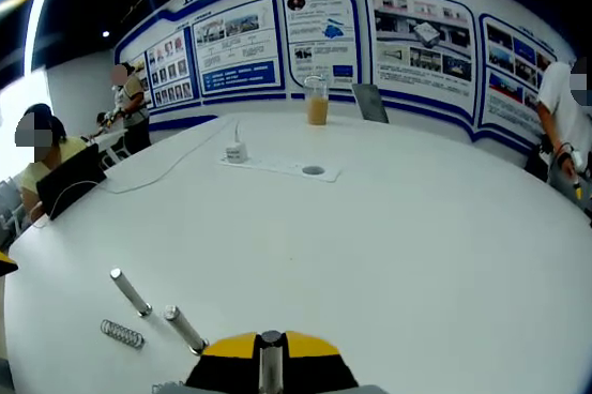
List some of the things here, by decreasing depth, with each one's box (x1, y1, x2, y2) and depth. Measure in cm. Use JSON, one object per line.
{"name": "gray tablet", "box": [352, 84, 389, 123], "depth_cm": 91.5}
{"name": "plastic cup", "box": [304, 75, 329, 125], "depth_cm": 63.4}
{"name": "white power adapter", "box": [226, 123, 248, 164], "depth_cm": 44.6}
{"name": "metal spring", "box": [101, 319, 145, 349], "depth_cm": 16.2}

